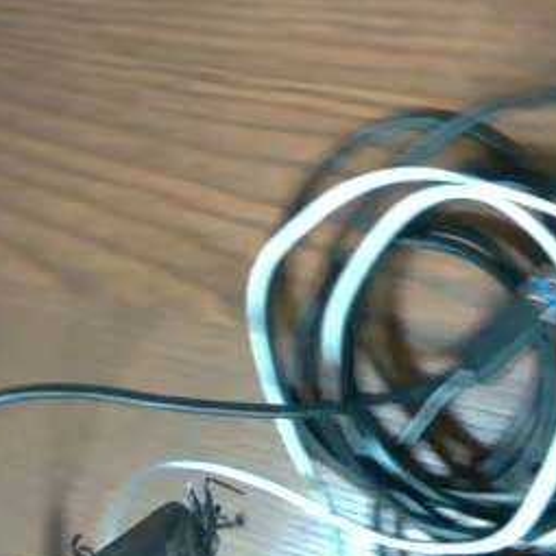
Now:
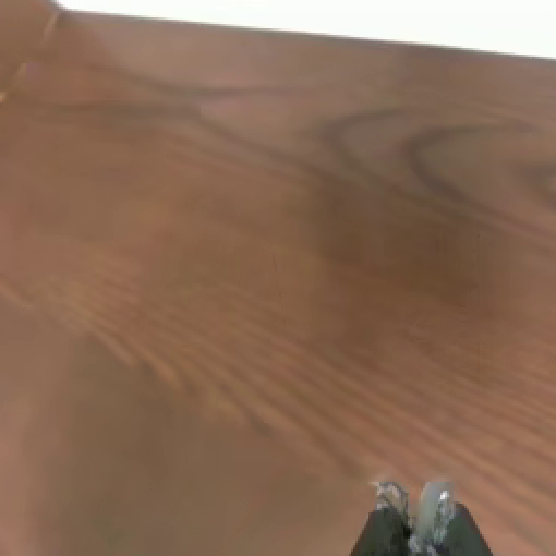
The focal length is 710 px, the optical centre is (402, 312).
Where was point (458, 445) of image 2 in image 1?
[221, 195]
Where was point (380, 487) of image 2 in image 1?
[116, 297]
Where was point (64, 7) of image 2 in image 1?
out of view
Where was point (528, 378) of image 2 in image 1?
[302, 46]
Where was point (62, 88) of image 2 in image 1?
out of view
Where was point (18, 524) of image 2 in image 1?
out of view
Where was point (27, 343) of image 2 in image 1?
out of view
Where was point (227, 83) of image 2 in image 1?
out of view
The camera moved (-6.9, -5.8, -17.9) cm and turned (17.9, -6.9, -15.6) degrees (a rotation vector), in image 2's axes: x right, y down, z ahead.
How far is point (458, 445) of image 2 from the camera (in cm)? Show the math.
Same point in image 1: (221, 195)
Lens distortion: small
With the camera's turn undone = (221, 195) rotated by (-17.9, 6.9, 15.6) degrees = (318, 385)
Parallax in x = 318 - 458 = -140 px
Pixels from centre = 318 - 402 = -84 px
Depth = (focal length · move right - pixels from centre · move ahead) / parallax = (710 · (-6.9) - (-84) · (-17.9)) / (-140) = (-4899 - 1503.6) / (-140) = -6402.6 / (-140) = 45.7 cm
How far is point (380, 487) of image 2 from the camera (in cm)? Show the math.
Same point in image 1: (116, 297)
Lens distortion: small
With the camera's turn undone = (116, 297) rotated by (-17.9, 6.9, 15.6) degrees = (189, 452)
Parallax in x = 189 - 380 = -191 px
Pixels from centre = 189 - 402 = -213 px
Depth = (focal length · move right - pixels from centre · move ahead) / parallax = (710 · (-6.9) - (-213) · (-17.9)) / (-191) = (-4899 - 3812.7) / (-191) = -8711.7 / (-191) = 45.6 cm
